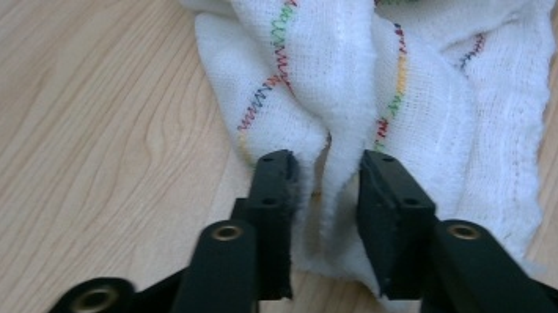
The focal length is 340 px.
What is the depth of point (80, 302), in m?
0.058
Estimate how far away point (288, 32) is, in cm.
10.0
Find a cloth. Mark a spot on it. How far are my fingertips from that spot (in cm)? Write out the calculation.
Where the fingertips would meet: at (332, 195), depth: about 11.2 cm
Cloth: at (406, 79), depth: about 11.0 cm
Forward = object depth - fingertip depth = 11.0 - 11.2 = -0.2 cm
Right of the fingertips: about 2.4 cm
Down from the fingertips: about -3.7 cm
Distance = sqrt(forward^2 + right^2 + down^2) = sqrt((-0.2)^2 + 2.4^2 + (-3.7)^2) = 4.4 cm
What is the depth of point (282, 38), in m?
0.101
